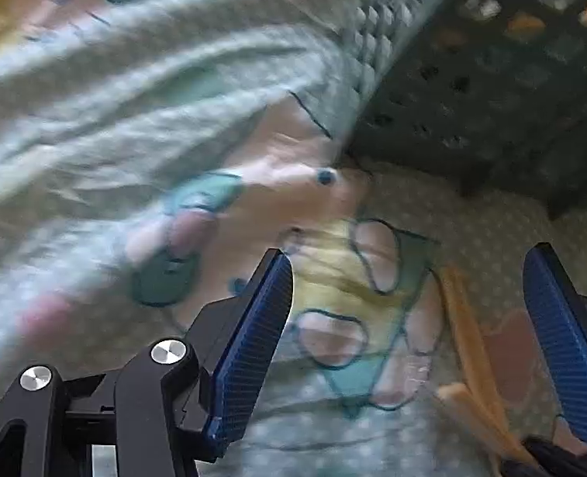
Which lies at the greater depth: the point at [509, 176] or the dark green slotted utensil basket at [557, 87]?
point at [509, 176]

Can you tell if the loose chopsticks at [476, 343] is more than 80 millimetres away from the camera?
yes

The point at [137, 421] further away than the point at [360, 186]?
no

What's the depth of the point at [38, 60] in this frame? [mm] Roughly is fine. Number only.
144

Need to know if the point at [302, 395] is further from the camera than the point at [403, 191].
no

